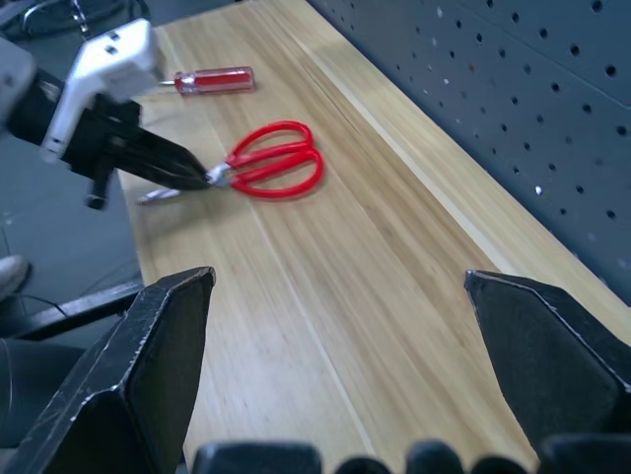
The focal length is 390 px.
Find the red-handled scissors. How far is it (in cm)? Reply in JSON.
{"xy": [244, 168], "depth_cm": 35.6}
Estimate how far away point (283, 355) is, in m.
0.26
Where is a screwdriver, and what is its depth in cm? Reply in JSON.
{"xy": [224, 79], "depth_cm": 41.1}
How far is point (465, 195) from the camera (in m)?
0.32
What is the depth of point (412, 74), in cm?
36.9
